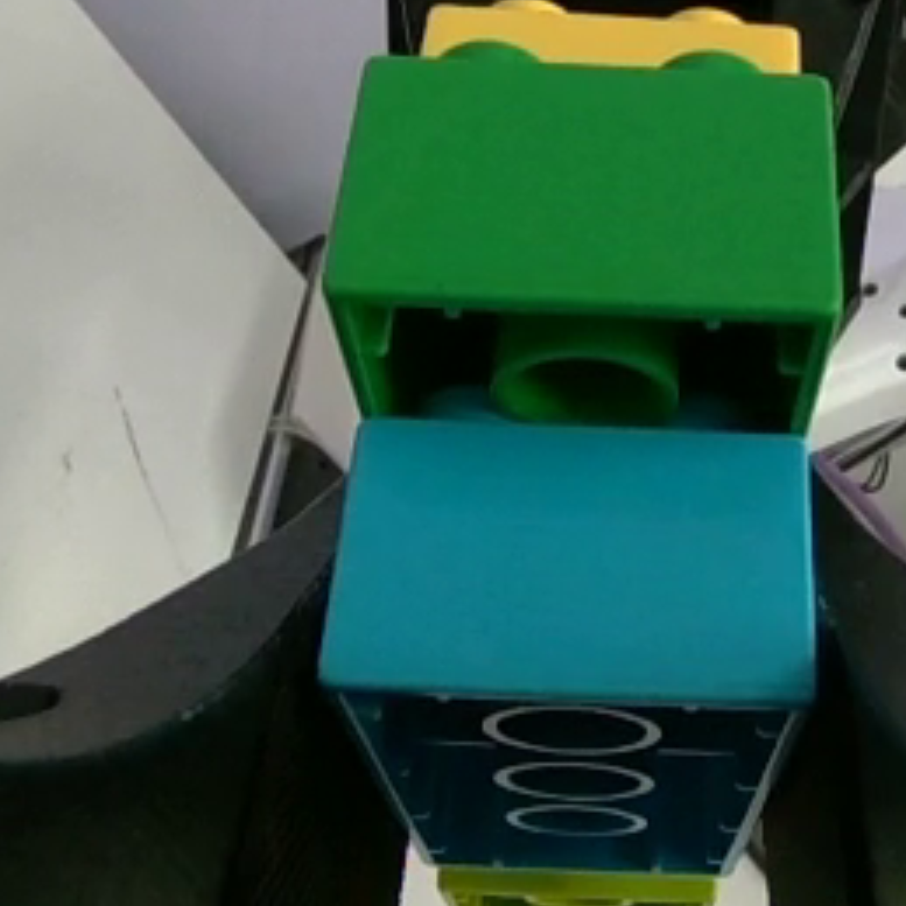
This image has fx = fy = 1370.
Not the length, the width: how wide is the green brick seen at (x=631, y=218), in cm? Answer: about 3.4 cm
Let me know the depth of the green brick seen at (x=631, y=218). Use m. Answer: about 0.092 m
